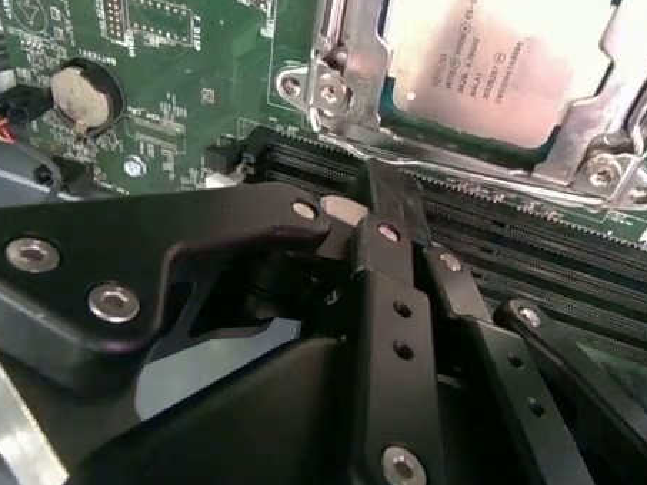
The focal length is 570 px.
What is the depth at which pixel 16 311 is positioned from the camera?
66mm

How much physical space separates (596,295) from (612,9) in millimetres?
84

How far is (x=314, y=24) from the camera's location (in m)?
0.137

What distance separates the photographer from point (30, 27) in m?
0.173

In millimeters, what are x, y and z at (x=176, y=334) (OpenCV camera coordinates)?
(-25, 15, 97)

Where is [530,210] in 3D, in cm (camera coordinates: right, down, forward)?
(5.8, -0.9, 15.4)

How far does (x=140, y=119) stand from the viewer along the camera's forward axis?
0.595 ft

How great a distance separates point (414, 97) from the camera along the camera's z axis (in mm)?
136

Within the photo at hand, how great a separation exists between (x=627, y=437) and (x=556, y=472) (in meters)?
0.029

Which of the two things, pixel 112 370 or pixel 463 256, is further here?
pixel 463 256

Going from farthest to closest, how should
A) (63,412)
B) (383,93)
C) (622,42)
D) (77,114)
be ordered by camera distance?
1. (77,114)
2. (383,93)
3. (622,42)
4. (63,412)

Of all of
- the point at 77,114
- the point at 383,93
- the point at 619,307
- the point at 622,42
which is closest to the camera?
the point at 622,42

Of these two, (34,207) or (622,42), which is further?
(622,42)

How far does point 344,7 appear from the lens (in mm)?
130

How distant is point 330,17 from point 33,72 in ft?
0.360

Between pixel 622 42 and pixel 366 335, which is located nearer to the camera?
pixel 366 335

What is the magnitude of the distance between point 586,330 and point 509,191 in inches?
2.11

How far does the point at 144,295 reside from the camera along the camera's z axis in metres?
0.074

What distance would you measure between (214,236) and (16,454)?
40 millimetres

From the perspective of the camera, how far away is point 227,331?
0.108 meters

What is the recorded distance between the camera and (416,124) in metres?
0.145

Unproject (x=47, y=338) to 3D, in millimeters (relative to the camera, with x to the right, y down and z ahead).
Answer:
(-32, 11, 66)

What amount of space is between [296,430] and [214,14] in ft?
0.386
